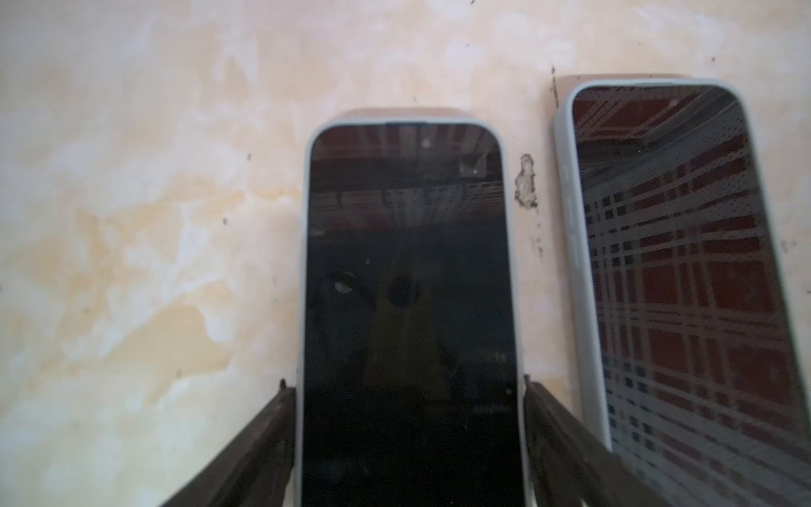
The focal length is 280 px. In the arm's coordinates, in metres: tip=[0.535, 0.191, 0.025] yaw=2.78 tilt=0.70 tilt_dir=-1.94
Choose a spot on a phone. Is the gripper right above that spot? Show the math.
Phone: pixel (409, 425)
Spot straight below the gripper: (407, 409)
Error right in the picture ≈ 0.001 m
Error up in the picture ≈ -0.004 m
Picture right, in the arm's axes = (cos(yaw), sin(yaw)) = (cos(2.78), sin(2.78)) = (-0.935, 0.354)
Picture up, in the arm's axes = (-sin(yaw), cos(yaw)) = (-0.354, -0.935)
Move = error right × picture right + error up × picture up = 0.001 × (-0.935, 0.354) + (-0.004) × (-0.354, -0.935) = (0.000, 0.004) m
Target = tip + move = (0.535, 0.191) + (0.000, 0.004) = (0.535, 0.195) m
Distance to move = √(0.000² + 0.004²) = 0.004 m
Lined up (within 0.02 m)? 0.004 < 0.02, so yes
